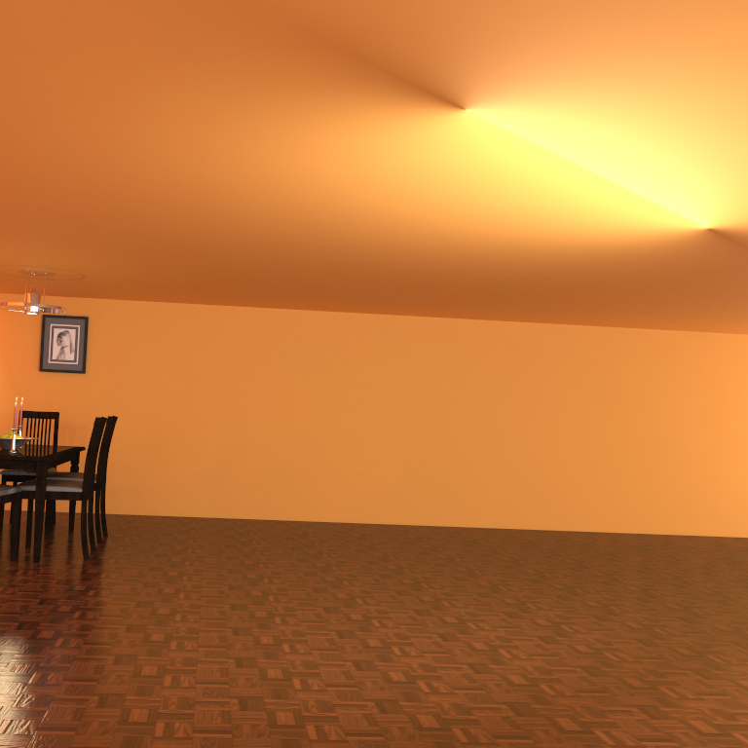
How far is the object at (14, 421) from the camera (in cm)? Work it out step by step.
Edges: (15, 396), (12, 453)
Physical span: about 32.9 cm
Apparent span = sqrt((15 - 12)^2 + (453 - 396)^2) = 57 px
Focal length: about 860 px
Depth = focal length * physical span / apparent span = 860 * 32.9 / 57 = 496.4 cm
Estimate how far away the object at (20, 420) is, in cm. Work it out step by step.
Edges: (23, 396), (18, 439)
Physical span: about 27.2 cm
Apparent span = sqrt((23 - 18)^2 + (439 - 396)^2) = 43 px
Depth = focal length * physical span / apparent span = 860 * 27.2 / 43 = 544.0 cm
